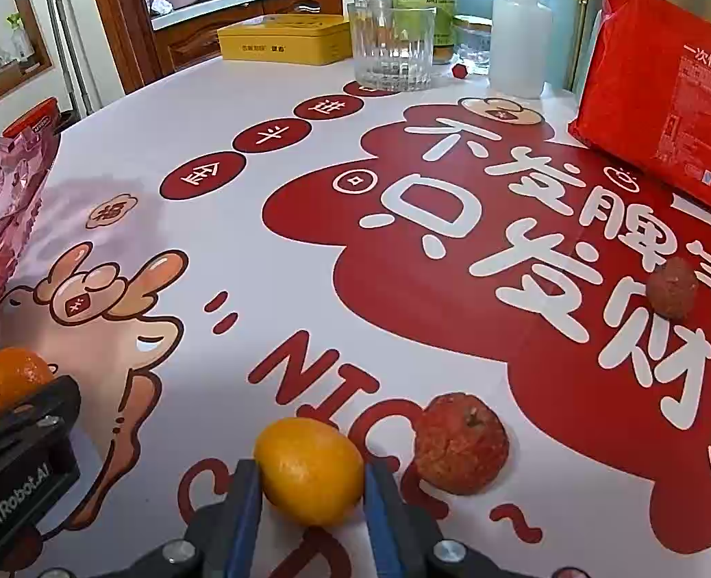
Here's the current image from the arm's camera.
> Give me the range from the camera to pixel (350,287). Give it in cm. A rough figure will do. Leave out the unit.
19
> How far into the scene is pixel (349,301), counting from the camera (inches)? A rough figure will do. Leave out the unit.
7
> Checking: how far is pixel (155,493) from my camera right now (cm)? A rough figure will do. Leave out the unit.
13
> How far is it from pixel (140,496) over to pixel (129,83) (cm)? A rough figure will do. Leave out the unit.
131
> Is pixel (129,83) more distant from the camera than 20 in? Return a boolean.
True
